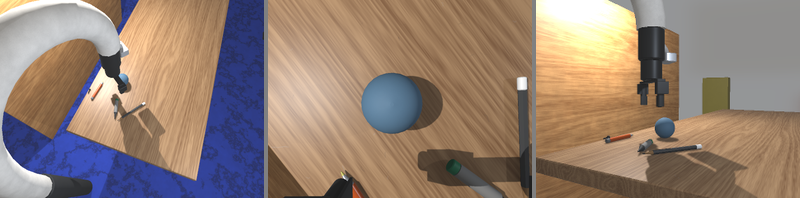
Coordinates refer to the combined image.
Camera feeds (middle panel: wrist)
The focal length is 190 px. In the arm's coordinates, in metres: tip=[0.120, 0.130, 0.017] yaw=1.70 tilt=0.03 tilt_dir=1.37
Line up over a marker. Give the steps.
Marker: at (472, 180)
Going straight down, the gripper lands at: (419, 148)
Gap right in the picture ~ 0.053 m
Gap up in the picture ~ -0.030 m
Picture right, in the arm's axes = (cos(yaw), sin(yaw)) = (cos(1.70), sin(1.70)) = (-0.129, 0.992)
Picture up, in the arm's axes = (-sin(yaw), cos(yaw)) = (-0.992, -0.129)
Move = gap right * picture right + gap up * picture up = 0.053 * (-0.129, 0.992) + (-0.030) * (-0.992, -0.129) = (0.023, 0.056) m
Target = tip + move = (0.120, 0.130) + (0.023, 0.056) = (0.143, 0.186) m
Length of the move = sqrt(0.023**2 + 0.056**2) = 0.061 m
Lined up before moving (within 0.02 m)? 0.061 >= 0.02, so no
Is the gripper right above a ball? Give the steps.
Ball: at (391, 103)
Going straight down, the gripper lands at: (419, 148)
Gap right in the picture ~ -0.031 m
Gap up in the picture ~ 0.052 m
Picture right, in the arm's axes = (cos(yaw), sin(yaw)) = (cos(1.70), sin(1.70)) = (-0.129, 0.992)
Picture up, in the arm's axes = (-sin(yaw), cos(yaw)) = (-0.992, -0.129)
Move = gap right * picture right + gap up * picture up = -0.031 * (-0.129, 0.992) + 0.052 * (-0.992, -0.129) = (-0.048, -0.037) m
Target = tip + move = (0.120, 0.130) + (-0.048, -0.037) = (0.072, 0.093) m
Length of the move = sqrt((-0.048)**2 + (-0.037)**2) = 0.061 m
Lined up (within 0.02 m)? 0.061 >= 0.02, so no
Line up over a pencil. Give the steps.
Pencil: at (523, 134)
Going straight down, the gripper lands at: (419, 148)
Gap right in the picture ~ 0.111 m
Gap up in the picture ~ 0.015 m
Picture right, in the arm's axes = (cos(yaw), sin(yaw)) = (cos(1.70), sin(1.70)) = (-0.129, 0.992)
Picture up, in the arm's axes = (-sin(yaw), cos(yaw)) = (-0.992, -0.129)
Move = gap right * picture right + gap up * picture up = 0.111 * (-0.129, 0.992) + 0.015 * (-0.992, -0.129) = (-0.029, 0.108) m
Target = tip + move = (0.120, 0.130) + (-0.029, 0.108) = (0.091, 0.238) m
Length of the move = sqrt((-0.029)**2 + 0.108**2) = 0.112 m
Lined up before moving (within 0.02 m)? 0.112 >= 0.02, so no
